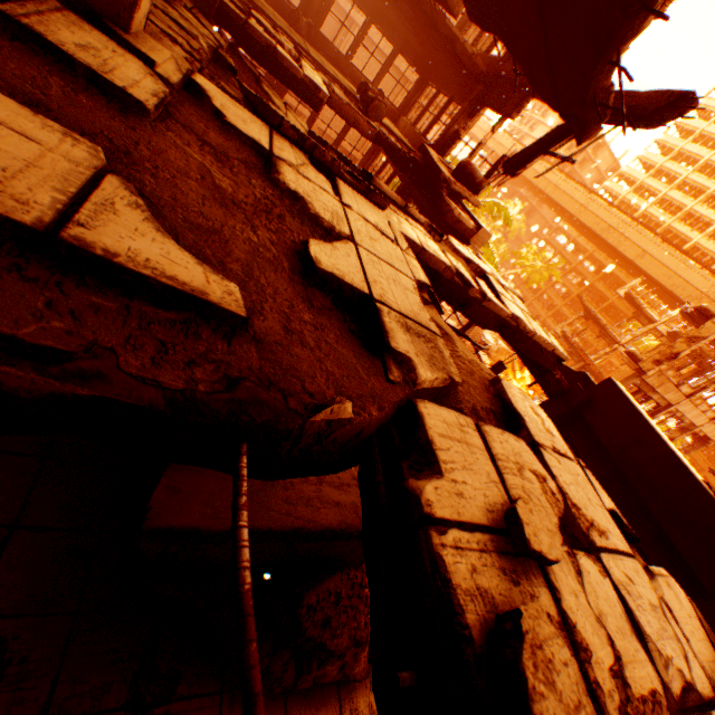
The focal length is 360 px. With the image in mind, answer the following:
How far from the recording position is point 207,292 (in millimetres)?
1038

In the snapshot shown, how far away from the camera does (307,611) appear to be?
2.50 meters

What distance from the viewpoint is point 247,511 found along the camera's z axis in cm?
84

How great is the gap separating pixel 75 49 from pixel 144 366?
1560 mm

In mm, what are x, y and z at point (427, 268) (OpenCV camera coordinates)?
(728, -926, 3729)

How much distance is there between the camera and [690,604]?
2051mm

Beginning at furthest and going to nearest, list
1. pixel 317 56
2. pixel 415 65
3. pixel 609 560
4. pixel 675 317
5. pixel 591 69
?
pixel 675 317 > pixel 415 65 > pixel 317 56 > pixel 591 69 > pixel 609 560

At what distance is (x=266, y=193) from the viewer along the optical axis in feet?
6.32

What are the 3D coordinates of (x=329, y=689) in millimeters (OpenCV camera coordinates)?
(-258, 3014, 3242)

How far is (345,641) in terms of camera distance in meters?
2.84

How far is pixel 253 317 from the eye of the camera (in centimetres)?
118

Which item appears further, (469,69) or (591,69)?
(469,69)

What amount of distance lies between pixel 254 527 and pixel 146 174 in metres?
2.28

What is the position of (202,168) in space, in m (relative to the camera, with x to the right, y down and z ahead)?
(-0.71, -0.87, 1.64)

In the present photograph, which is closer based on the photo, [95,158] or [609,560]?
[95,158]

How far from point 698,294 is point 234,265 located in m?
48.1

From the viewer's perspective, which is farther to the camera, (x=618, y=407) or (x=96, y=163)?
(x=618, y=407)

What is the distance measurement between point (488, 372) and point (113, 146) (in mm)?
2412

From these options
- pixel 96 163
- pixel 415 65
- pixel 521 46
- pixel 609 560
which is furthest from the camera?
pixel 415 65

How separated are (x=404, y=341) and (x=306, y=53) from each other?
1182 centimetres

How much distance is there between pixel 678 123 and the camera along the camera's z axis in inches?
2237

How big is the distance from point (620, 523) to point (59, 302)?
2937mm

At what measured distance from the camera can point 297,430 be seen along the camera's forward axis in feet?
3.44
